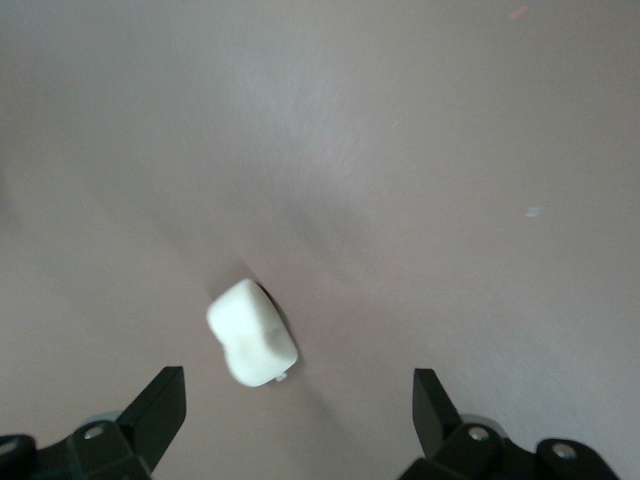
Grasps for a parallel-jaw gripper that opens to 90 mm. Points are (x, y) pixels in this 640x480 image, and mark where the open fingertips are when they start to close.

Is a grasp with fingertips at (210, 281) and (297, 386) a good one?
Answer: Yes

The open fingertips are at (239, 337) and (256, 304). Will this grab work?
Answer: No

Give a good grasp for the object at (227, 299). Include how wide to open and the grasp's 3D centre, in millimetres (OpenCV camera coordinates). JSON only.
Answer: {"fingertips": [[220, 347], [290, 309]], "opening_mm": 55, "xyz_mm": [-44, 55, 253]}

